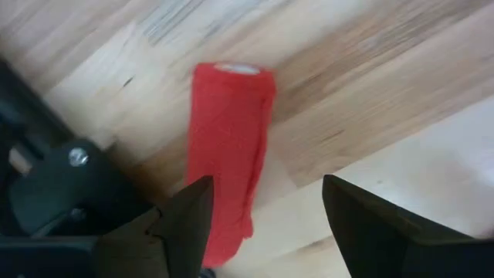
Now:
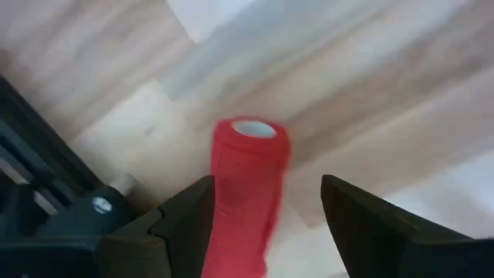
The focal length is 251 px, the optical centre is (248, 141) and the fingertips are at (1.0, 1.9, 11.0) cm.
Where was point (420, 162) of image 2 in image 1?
[411, 114]
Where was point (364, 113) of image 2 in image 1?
[355, 58]
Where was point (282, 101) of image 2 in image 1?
[268, 46]
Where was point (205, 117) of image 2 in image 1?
[187, 65]
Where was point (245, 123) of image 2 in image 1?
[229, 64]
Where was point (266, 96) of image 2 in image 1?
[252, 40]
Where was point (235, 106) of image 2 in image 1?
[220, 51]
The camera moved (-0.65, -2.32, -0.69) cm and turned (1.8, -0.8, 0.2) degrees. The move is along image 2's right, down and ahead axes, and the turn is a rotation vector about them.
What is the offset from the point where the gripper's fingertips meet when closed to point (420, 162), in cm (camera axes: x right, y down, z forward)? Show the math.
In image 1: (411, 114)
Lens distortion: small
With the camera's turn undone = (411, 114) rotated by (-1.8, 0.8, -0.2) degrees = (415, 121)
Parallax in y = 121 - 162 = -41 px
Pixels from centre = 121 - 141 = -20 px
Depth = (focal length * move down - pixels from centre * move ahead) / parallax = (251 * (-2.32) - (-20) * (-0.69)) / (-41) = (-582.32 - 13.8) / (-41) = -596.12 / (-41) = 14.5 cm
Right of the camera = (x - centre x) * depth / focal length = (420 - 248) * 14.5 / 251 = 9.9 cm
Down from the camera = (y - centre y) * depth / focal length = (162 - 141) * 14.5 / 251 = 1.2 cm
From the fingertips = (right, down, depth) - fingertips = (9.9, 1.2, 14.5) - (1.0, 1.9, 11.0) = (8.9, -0.7, 3.5) cm
Between the fingers? no
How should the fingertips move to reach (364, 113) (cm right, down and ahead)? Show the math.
In image 1: (355, 58)
Lens distortion: small
With the camera's turn undone = (355, 58) rotated by (-1.8, 0.8, -0.2) degrees = (358, 66)
Parallax in y = 66 - 113 = -47 px
Pixels from centre = 66 - 141 = -75 px
Depth = (focal length * move down - pixels from centre * move ahead) / parallax = (251 * (-2.32) - (-75) * (-0.69)) / (-47) = (-582.32 - 51.75) / (-47) = -634.07 / (-47) = 13.5 cm
Right of the camera = (x - centre x) * depth / focal length = (364 - 248) * 13.5 / 251 = 6.2 cm
Down from the camera = (y - centre y) * depth / focal length = (113 - 141) * 13.5 / 251 = -1.5 cm
From the fingertips = (right, down, depth) - fingertips = (6.2, -1.5, 13.5) - (1.0, 1.9, 11.0) = (5.2, -3.4, 2.5) cm
Between the fingers? no
